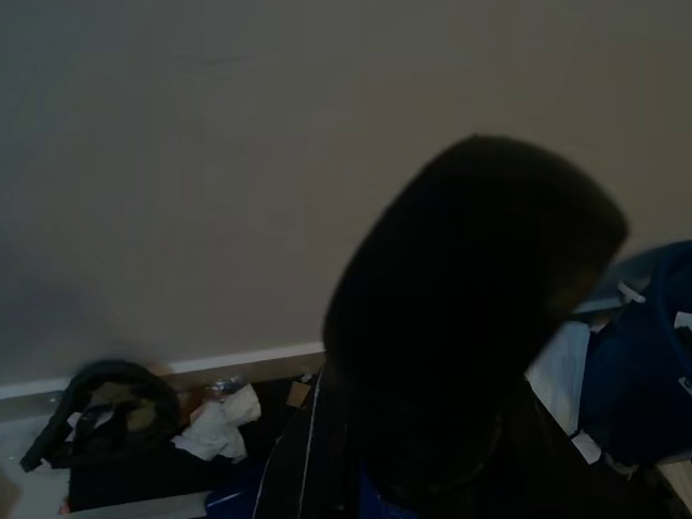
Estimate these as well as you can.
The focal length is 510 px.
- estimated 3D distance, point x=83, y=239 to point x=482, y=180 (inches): 16
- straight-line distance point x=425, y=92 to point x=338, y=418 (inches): 13
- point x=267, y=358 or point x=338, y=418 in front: point x=338, y=418
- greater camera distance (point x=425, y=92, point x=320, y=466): point x=425, y=92
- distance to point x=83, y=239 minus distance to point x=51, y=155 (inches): 3
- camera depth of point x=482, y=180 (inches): 4
